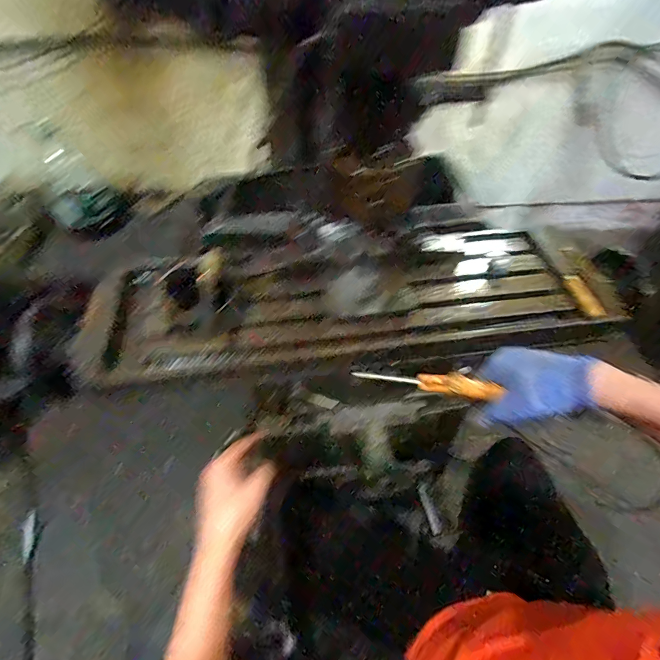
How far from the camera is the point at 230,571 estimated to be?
388mm

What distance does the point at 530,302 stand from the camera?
616mm

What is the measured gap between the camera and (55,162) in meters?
1.291

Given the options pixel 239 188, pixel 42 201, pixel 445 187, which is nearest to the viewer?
pixel 445 187

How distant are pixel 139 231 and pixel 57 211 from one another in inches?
11.32

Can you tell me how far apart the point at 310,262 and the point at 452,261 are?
0.791 ft

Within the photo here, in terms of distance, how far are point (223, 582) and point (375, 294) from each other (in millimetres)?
416

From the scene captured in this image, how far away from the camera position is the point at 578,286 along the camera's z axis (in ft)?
2.020

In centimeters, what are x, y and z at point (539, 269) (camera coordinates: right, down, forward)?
(35.5, -10.3, 64.9)

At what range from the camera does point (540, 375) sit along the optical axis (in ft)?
1.276

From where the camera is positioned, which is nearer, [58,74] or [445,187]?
[445,187]

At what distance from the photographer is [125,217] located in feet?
4.721

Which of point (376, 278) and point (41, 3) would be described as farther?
point (41, 3)

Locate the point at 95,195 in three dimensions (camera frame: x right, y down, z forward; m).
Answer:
(-0.849, -0.486, 1.387)

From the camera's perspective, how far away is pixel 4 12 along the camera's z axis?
1.163 metres

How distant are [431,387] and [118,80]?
1467 millimetres

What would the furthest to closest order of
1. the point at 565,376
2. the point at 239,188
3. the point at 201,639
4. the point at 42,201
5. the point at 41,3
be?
the point at 42,201
the point at 41,3
the point at 239,188
the point at 565,376
the point at 201,639

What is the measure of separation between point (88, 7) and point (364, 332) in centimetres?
138.2

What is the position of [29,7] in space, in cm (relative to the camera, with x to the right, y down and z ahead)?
(-91.2, -98.0, 116.5)

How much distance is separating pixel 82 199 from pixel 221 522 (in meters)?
1.405

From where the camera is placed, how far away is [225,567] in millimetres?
388

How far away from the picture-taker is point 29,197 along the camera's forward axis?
132.2cm

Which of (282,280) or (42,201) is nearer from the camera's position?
(282,280)
